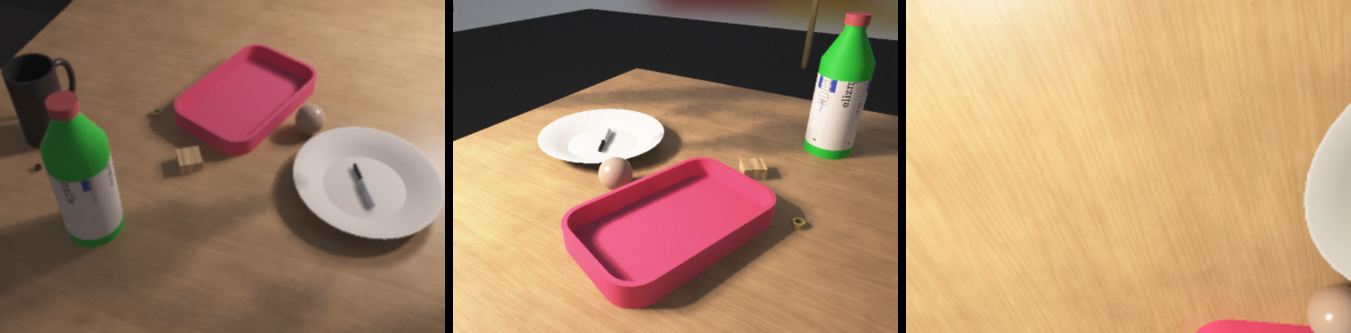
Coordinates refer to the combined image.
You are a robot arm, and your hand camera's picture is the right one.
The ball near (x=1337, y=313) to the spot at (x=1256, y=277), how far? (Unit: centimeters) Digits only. 6.4
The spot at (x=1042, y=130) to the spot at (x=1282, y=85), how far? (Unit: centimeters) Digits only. 14.9
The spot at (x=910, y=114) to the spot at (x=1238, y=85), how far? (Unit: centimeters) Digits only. 20.1
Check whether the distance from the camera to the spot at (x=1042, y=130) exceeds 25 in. no
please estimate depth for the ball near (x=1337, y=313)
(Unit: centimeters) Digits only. 35.7
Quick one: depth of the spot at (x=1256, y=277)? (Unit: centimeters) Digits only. 39.5
